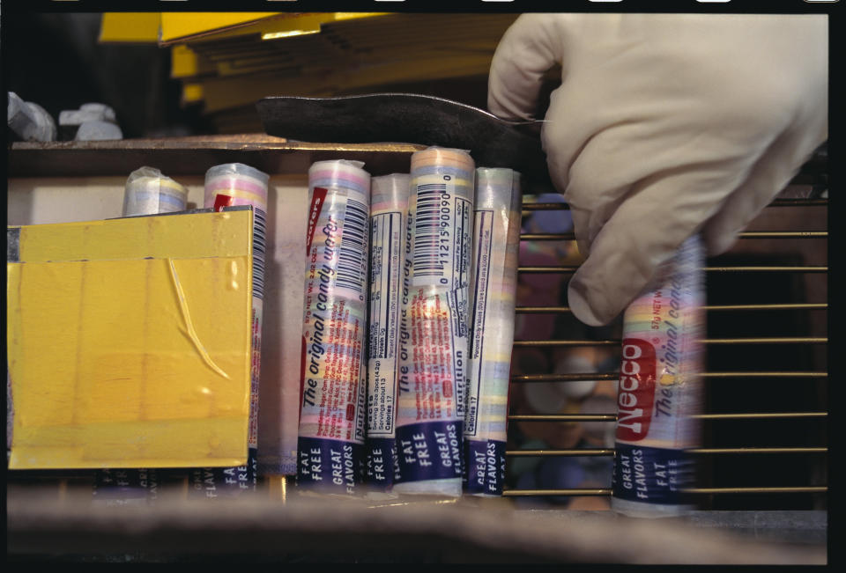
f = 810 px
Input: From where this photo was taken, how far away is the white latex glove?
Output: Relative to the camera, the white latex glove sits at a depth of 296 mm.
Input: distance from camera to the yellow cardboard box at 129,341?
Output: The camera sees the yellow cardboard box at 129,341 at a depth of 297 mm.
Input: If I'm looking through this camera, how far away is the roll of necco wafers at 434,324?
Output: In camera coordinates, the roll of necco wafers at 434,324 has a depth of 317 mm.
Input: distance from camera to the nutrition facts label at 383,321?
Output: The picture puts the nutrition facts label at 383,321 at a depth of 330 mm.
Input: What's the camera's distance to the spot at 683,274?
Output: The spot at 683,274 lies at roughly 316 mm from the camera.
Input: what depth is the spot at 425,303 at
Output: In this image, the depth of the spot at 425,303 is roughly 319 mm.
